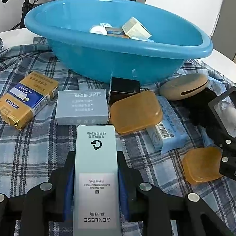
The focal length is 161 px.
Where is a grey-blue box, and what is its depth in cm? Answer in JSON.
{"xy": [81, 108], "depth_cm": 19.4}
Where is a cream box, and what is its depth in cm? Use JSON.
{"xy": [136, 29], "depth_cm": 32.6}
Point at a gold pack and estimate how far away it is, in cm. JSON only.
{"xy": [26, 100], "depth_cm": 19.6}
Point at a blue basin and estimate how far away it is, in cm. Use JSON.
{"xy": [122, 63], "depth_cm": 19.0}
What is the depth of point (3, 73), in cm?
22.8
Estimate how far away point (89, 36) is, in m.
0.149
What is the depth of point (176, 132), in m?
0.175
